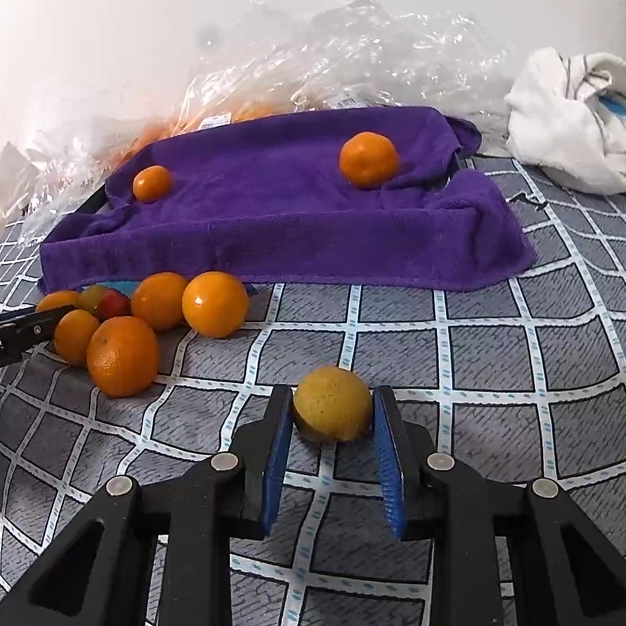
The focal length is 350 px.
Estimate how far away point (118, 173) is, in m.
0.30
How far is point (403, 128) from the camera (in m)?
0.29
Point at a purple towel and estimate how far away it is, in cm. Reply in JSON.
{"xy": [260, 203], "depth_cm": 25.3}
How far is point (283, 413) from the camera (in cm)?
9.8
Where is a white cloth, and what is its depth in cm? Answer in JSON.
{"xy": [572, 108], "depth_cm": 19.2}
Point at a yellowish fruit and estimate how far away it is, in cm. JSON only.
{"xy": [332, 403], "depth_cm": 10.4}
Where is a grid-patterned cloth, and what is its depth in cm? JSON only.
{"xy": [544, 372], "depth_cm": 12.8}
